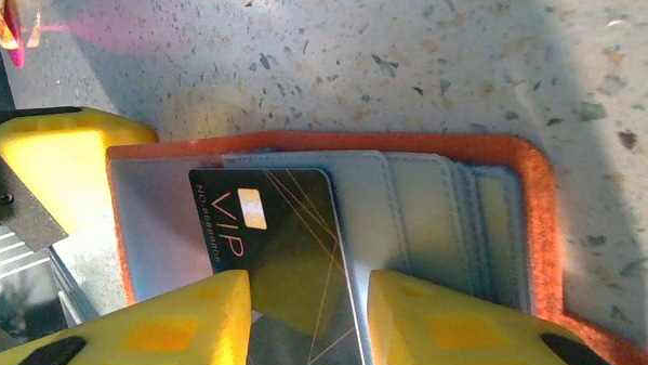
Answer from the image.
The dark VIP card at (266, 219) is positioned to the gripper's left.
